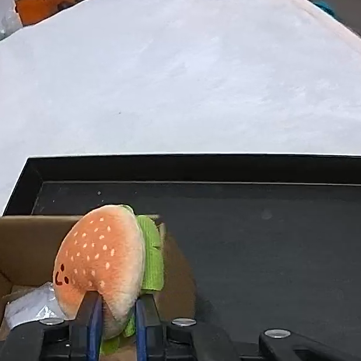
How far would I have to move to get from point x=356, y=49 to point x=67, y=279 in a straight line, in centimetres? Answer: Approximately 46.2 centimetres.
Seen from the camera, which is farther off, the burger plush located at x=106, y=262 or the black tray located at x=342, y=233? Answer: I think the black tray.
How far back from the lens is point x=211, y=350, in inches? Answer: Around 3.3 inches.
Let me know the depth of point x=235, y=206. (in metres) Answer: I'd estimate 0.365 metres.
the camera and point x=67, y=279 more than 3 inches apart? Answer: yes
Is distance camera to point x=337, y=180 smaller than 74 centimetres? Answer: yes
